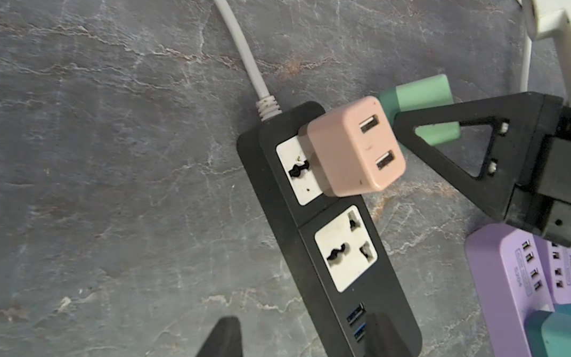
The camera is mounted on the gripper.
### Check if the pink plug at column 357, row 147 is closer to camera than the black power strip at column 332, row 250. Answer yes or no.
Yes.

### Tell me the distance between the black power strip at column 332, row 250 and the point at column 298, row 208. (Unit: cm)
About 3.4 cm.

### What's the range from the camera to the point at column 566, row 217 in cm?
About 17.0 cm from the camera.

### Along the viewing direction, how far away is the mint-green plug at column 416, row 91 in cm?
Looks like 23.2 cm.

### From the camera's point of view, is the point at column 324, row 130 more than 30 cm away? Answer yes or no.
No.

